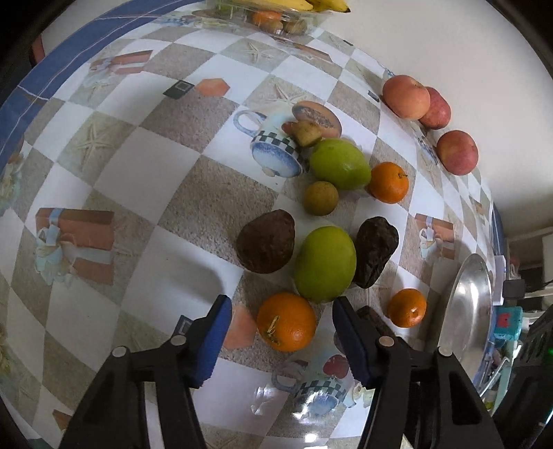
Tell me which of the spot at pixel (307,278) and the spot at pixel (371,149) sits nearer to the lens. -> the spot at pixel (307,278)
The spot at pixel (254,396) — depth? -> 4.8 inches
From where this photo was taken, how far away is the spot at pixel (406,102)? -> 7.7 inches
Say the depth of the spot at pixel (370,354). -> 2.7 inches
